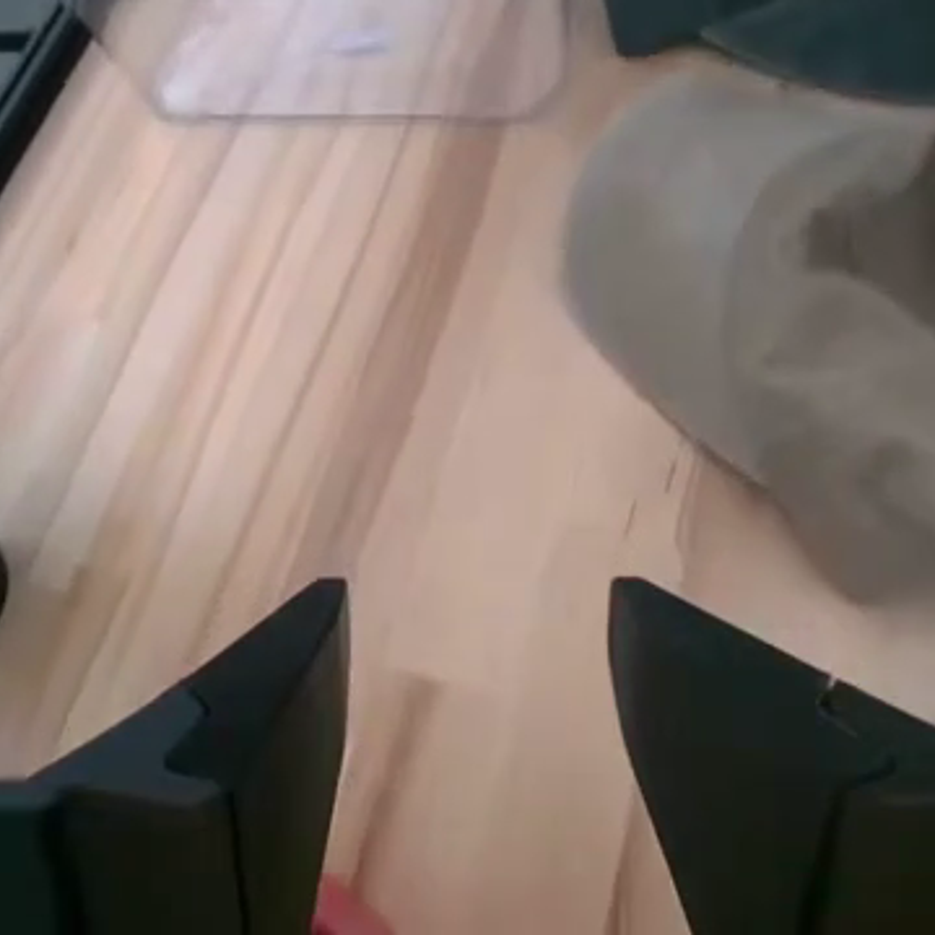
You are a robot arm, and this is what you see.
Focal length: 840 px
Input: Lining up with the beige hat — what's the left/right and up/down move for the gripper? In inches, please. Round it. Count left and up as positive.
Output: (-6, 1)
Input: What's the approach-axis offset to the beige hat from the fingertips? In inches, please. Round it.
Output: 7
